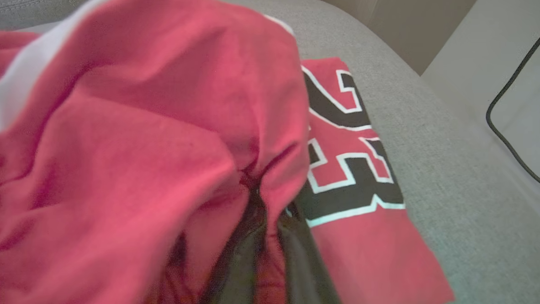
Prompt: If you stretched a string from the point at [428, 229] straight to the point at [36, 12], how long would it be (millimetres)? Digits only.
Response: 537

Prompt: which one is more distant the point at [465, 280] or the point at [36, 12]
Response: point at [36, 12]

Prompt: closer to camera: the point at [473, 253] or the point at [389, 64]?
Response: point at [473, 253]

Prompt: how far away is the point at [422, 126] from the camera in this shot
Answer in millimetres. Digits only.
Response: 178

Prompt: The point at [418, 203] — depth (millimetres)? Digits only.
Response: 138

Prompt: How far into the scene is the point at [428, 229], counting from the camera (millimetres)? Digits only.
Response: 129

